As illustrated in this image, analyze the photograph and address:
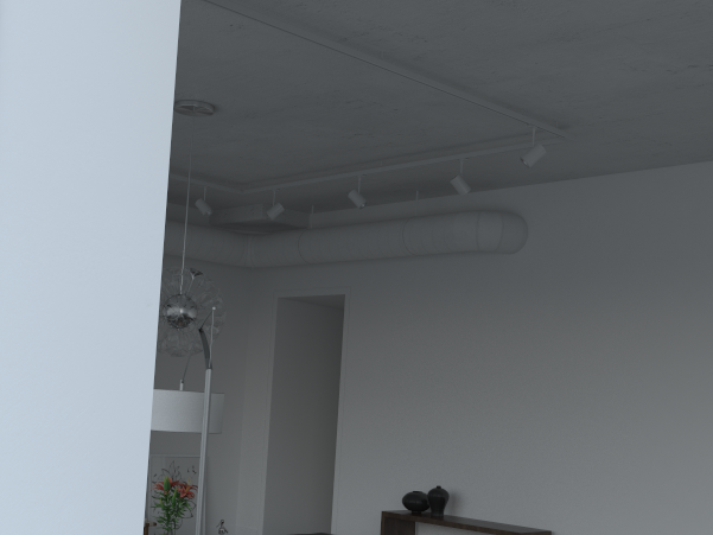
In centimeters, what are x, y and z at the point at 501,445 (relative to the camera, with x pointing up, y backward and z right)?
(-137, -806, 112)

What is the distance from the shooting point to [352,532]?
356 inches

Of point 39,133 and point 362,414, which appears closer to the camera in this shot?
point 39,133

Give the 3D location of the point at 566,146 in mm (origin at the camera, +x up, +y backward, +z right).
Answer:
(790, -7006, 1380)

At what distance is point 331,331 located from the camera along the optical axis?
10.7 metres

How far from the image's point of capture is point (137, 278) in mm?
1842

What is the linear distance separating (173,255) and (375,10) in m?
5.44

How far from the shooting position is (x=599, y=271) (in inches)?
301

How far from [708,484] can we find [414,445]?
8.52 feet

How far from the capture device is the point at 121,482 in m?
1.79

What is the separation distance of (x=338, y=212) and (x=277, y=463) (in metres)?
2.49

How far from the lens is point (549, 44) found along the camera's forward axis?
5.14m

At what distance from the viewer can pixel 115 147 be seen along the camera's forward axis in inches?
72.0

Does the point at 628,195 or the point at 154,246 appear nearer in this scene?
the point at 154,246

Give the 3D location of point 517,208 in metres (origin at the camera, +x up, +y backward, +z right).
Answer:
(0.46, -8.27, 1.26)

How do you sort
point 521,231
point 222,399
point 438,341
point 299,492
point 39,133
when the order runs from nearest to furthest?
1. point 39,133
2. point 222,399
3. point 521,231
4. point 438,341
5. point 299,492

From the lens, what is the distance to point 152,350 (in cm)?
186

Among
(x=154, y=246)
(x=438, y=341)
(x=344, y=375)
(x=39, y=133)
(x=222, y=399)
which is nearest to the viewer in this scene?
(x=39, y=133)

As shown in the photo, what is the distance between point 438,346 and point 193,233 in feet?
8.11

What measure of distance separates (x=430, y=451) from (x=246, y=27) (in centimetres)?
447

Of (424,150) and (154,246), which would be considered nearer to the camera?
(154,246)

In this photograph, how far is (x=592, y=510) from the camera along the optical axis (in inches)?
292

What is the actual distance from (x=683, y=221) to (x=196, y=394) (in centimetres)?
381
